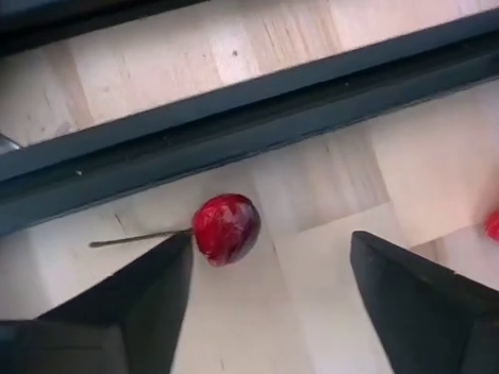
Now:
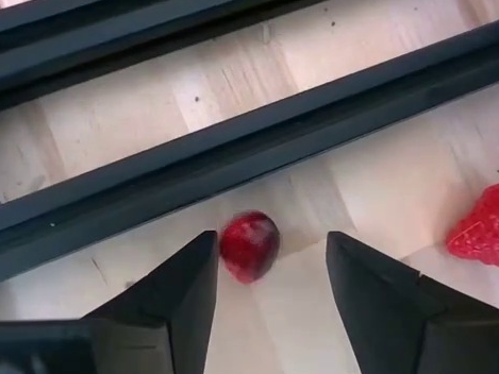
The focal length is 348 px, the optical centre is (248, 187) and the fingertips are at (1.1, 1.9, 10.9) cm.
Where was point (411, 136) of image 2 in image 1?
[458, 109]
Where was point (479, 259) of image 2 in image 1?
out of view
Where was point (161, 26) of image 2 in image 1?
out of view
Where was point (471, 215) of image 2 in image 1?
out of view
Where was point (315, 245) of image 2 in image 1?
[345, 220]
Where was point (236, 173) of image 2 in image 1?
[266, 136]
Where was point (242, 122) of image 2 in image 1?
[273, 82]
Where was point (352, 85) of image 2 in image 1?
[398, 49]
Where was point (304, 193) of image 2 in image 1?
[341, 162]
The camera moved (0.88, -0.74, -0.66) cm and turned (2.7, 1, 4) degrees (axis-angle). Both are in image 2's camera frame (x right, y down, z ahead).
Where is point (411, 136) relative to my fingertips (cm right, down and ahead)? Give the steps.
Match in image 1: (458, 109)
Lens distortion: small
Without the rotation = (458, 109) rotated by (-2.7, -1, -4) degrees = (442, 113)
Shift in x = 442 − 411 = 31 px
Pixels from centre = 442 − 248 = 194 px
Depth = (focal length × move right − pixels from centre × move ahead) ÷ shift = (348 × 0.88 − 194 × (-0.66)) ÷ 31 = (306.24 − (-128.04)) ÷ 31 = 434.28 ÷ 31 = 14.0 cm
Right of the camera = (x − centre x) × depth ÷ focal length = (411 − 248) × 14.0 ÷ 348 = 6.6 cm
Down from the camera = (y − centre y) × depth ÷ focal length = (136 − 187) × 14.0 ÷ 348 = -2.1 cm
From the fingertips = (right, down, depth) − fingertips = (6.6, -2.1, 14.0) − (1.1, 1.9, 10.9) = (5.5, -4.0, 3.1) cm
Between the fingers? no
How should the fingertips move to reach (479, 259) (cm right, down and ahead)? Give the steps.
Match in image 1: out of view, so can't triangulate
Depth ≈ 12.3 cm
Right of the camera = (x − centre x) × depth ÷ focal length = (479 − 248) × 12.3 ÷ 348 = 8.2 cm
Down from the camera = (y − centre y) × depth ÷ focal length = (259 − 187) × 12.3 ÷ 348 = 2.5 cm
From the fingertips = (right, down, depth) − fingertips = (8.2, 2.5, 12.3) − (1.1, 1.9, 10.9) = (7.1, 0.6, 1.4) cm
Between the fingers? no
